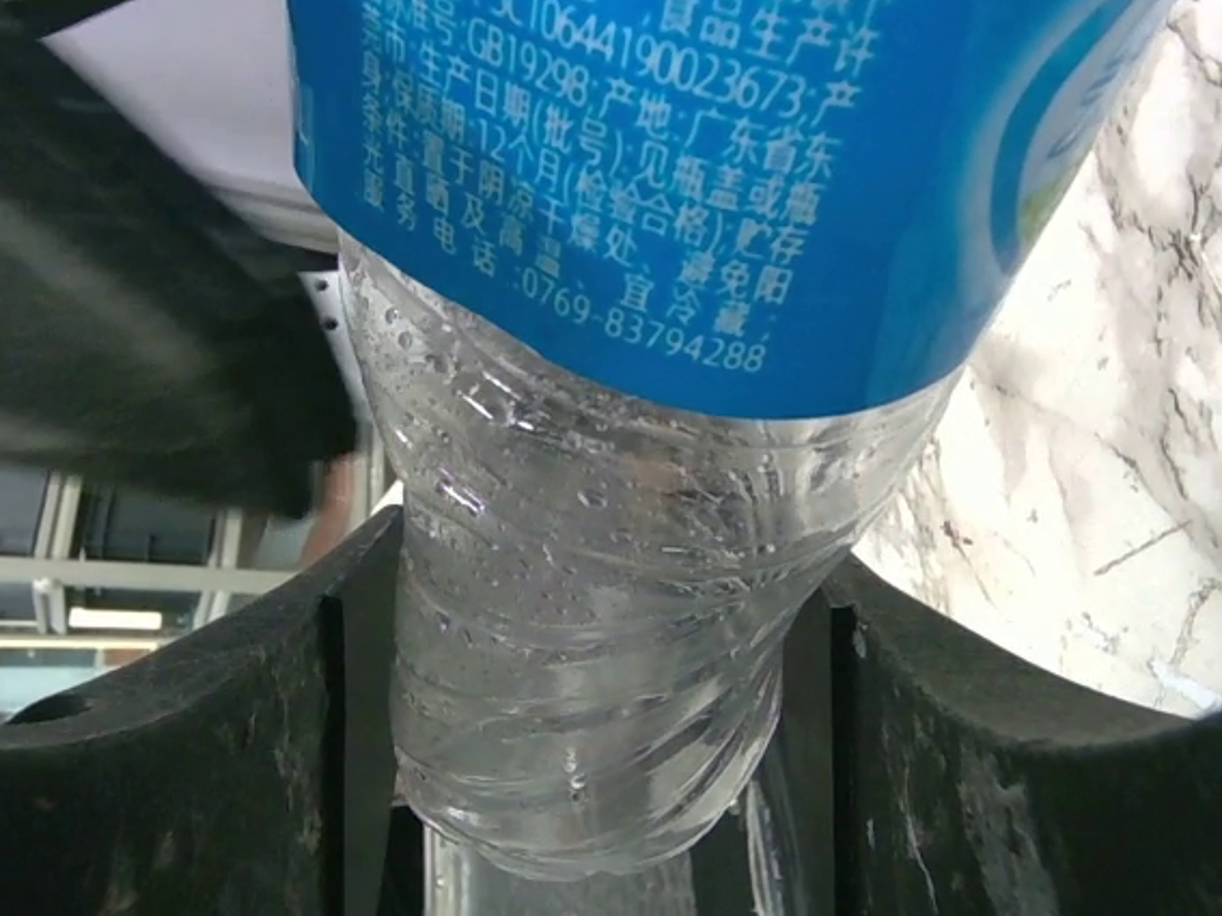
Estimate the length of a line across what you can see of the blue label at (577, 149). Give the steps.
True size ≈ 6.8 cm
Opposite edges: (296, 149), (1087, 149)
Size in the image = 1087 - 296 = 791 px
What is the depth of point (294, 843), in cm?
8.5
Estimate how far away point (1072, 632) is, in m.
0.27
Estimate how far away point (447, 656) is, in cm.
11.6
